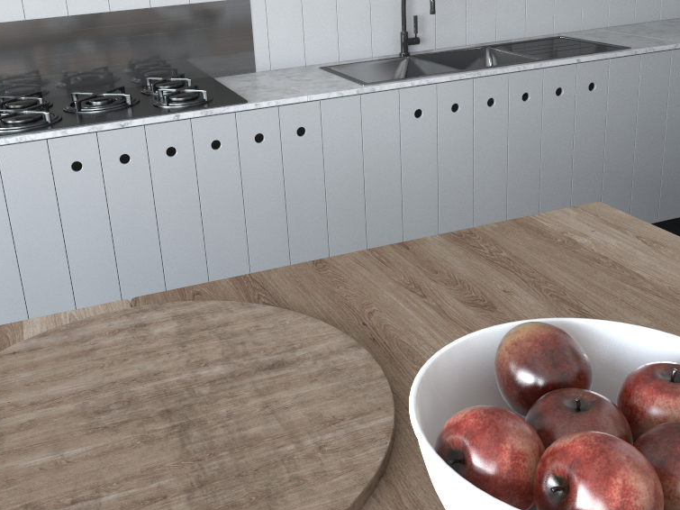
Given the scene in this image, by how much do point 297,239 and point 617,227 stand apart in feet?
5.11

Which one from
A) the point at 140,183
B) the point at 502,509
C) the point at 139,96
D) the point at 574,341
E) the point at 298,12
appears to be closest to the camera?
the point at 502,509

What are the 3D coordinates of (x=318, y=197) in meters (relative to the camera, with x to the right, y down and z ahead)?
(-0.08, -0.21, 2.86)

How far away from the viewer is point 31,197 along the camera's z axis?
8.14ft

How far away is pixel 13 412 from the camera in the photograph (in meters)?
0.99

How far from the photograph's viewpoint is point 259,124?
2682mm

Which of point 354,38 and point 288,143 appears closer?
point 288,143

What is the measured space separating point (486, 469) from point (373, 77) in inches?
109

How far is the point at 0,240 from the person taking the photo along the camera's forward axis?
2.49m

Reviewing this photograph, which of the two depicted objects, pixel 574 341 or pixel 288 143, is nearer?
pixel 574 341

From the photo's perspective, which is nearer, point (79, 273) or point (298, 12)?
point (79, 273)

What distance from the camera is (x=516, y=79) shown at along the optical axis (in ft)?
9.86

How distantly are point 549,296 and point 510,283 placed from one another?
0.07 m

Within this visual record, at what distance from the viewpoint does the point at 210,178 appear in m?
2.68

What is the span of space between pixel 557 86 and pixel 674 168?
2.47 ft

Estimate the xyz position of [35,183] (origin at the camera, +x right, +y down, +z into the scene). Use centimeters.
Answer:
(-96, -23, 247)

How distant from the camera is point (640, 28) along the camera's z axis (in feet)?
12.0

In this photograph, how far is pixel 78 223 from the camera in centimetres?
257

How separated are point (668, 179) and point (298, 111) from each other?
173cm

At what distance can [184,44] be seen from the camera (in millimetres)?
3041

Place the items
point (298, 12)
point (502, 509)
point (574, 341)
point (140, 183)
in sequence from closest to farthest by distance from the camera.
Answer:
point (502, 509) → point (574, 341) → point (140, 183) → point (298, 12)

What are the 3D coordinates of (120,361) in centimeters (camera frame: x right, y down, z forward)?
(-30, 14, 109)

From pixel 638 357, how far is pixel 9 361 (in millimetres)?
806
